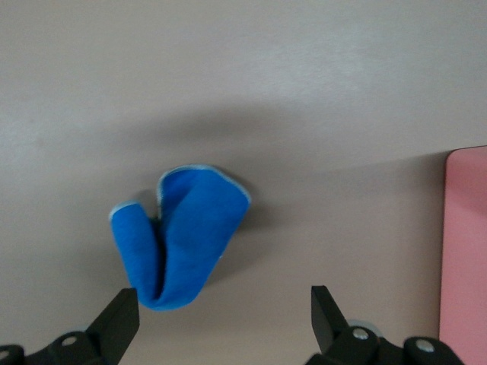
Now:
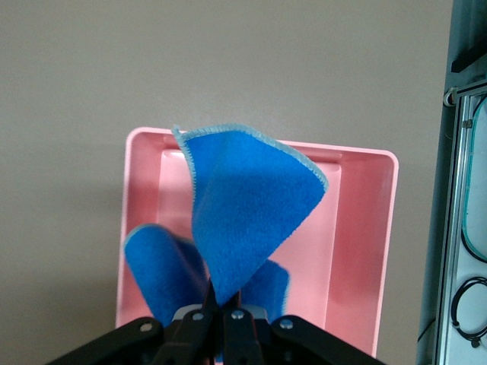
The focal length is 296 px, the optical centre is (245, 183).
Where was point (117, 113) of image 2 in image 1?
[391, 130]
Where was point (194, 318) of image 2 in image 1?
on the gripper
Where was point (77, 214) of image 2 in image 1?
[357, 243]
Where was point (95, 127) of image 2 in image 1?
[367, 150]
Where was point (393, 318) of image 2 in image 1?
out of view
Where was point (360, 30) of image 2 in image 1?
out of view
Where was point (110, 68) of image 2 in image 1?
[378, 78]
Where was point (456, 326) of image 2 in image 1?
out of view
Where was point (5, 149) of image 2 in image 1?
[277, 193]
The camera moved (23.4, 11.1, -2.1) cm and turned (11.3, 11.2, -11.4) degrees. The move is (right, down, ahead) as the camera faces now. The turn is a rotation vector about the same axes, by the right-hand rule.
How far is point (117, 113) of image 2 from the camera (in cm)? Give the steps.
Same point in image 1: (391, 130)
Lens distortion: small
With the camera's turn undone = (391, 130) rotated by (-11.3, -11.2, 11.4) degrees = (325, 212)
Parallax in x = 325 − 117 = 208 px
Pixels from centre = 325 − 245 = 80 px
Depth = (focal length × move right − pixels from centre × move ahead) / parallax = (296 × 23.4 − 80 × (-2.1)) / 208 = (6926.4 − (-168)) / 208 = 7094.4 / 208 = 34.1 cm
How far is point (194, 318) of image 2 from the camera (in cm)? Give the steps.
Same point in image 1: it moves with the camera, so can't triangulate
Depth ≈ 11.5 cm
